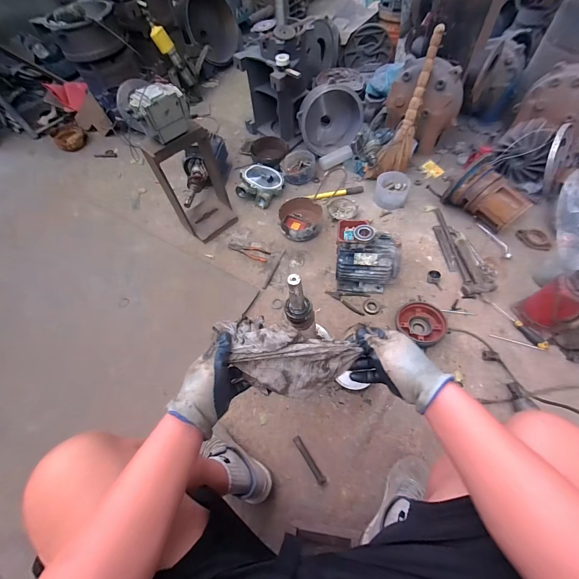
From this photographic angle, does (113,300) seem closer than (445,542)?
No

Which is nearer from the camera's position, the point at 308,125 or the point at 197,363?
the point at 197,363

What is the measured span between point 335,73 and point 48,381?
207.1cm

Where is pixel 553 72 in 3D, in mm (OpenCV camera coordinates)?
(1234, -1016, 1371)

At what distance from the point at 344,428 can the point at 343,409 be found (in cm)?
5.7

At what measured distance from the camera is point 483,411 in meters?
0.356

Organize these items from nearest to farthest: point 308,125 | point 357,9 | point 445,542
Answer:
point 445,542 → point 308,125 → point 357,9

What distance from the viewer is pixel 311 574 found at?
0.424 metres

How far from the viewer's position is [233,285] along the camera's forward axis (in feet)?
4.013

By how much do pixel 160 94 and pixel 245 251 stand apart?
628mm

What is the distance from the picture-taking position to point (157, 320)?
1.155 metres

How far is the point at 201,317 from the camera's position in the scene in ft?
3.785

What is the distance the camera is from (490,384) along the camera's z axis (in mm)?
974

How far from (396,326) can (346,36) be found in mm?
2036

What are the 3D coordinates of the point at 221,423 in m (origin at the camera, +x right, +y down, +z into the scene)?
(-0.216, 0.430, 0.936)

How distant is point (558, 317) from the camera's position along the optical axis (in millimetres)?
1004

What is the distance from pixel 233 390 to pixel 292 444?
0.478 m

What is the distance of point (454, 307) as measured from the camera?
3.738 feet

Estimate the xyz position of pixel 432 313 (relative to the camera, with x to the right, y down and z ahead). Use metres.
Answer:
(0.518, 0.086, 1.061)

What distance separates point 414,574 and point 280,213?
1199 millimetres

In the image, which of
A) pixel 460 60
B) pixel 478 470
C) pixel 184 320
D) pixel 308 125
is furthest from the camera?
pixel 308 125

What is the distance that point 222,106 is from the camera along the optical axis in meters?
1.945
